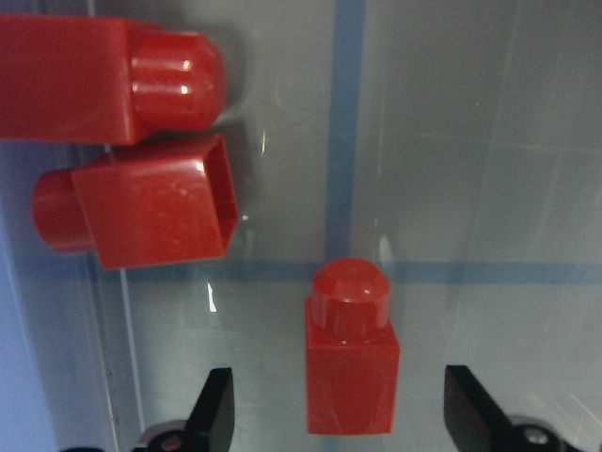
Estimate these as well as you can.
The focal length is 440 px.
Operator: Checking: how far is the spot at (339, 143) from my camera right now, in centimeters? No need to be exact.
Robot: 15 cm
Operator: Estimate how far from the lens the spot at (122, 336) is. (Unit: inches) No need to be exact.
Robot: 7 in
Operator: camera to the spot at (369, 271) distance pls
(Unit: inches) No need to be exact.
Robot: 6 in
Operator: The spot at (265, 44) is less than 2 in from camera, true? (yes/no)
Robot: no
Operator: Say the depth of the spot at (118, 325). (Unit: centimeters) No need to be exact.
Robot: 18 cm
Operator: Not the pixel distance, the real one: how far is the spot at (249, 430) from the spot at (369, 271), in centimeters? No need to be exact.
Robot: 11 cm
